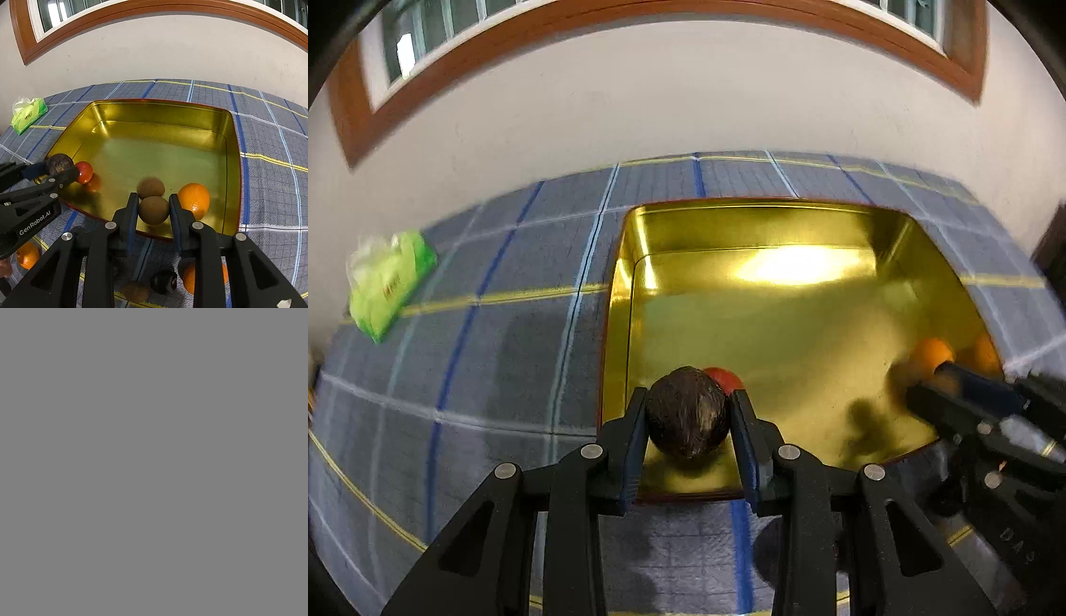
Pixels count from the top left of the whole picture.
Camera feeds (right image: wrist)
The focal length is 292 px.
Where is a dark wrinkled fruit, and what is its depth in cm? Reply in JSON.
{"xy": [688, 413], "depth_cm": 10.0}
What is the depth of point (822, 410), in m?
0.15
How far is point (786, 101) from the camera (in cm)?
38.4
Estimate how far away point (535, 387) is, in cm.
16.6
